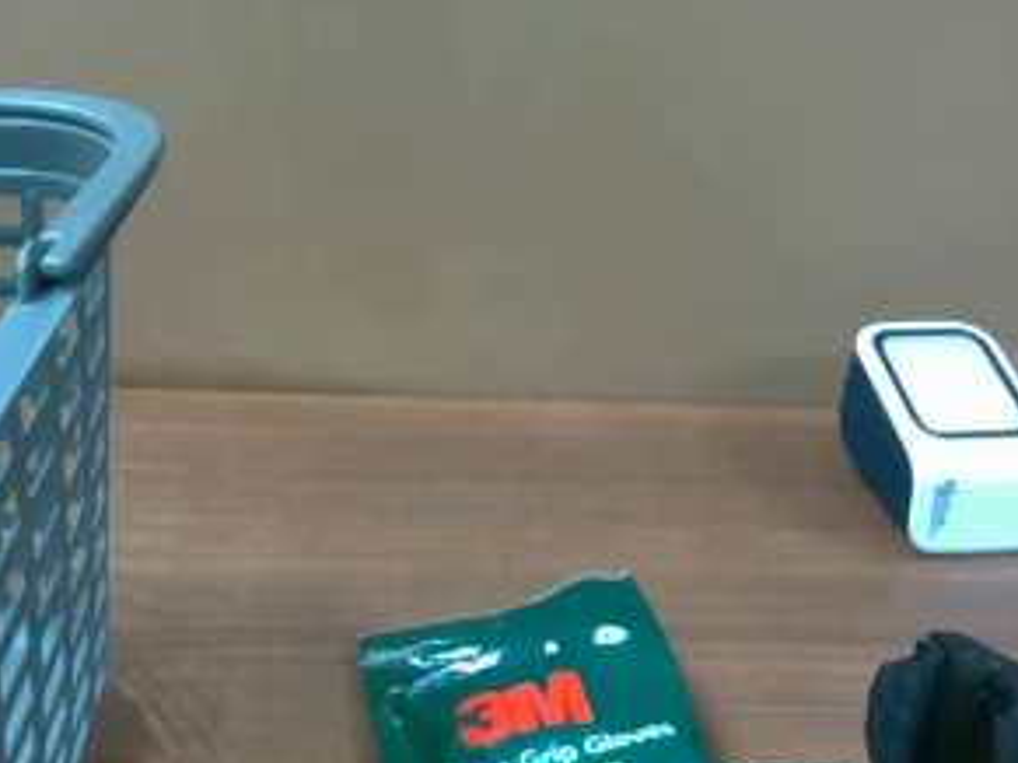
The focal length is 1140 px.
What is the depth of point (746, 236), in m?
0.73
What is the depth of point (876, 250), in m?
0.72
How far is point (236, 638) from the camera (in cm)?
57.3
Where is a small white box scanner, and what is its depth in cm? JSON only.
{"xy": [942, 428], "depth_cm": 62.9}
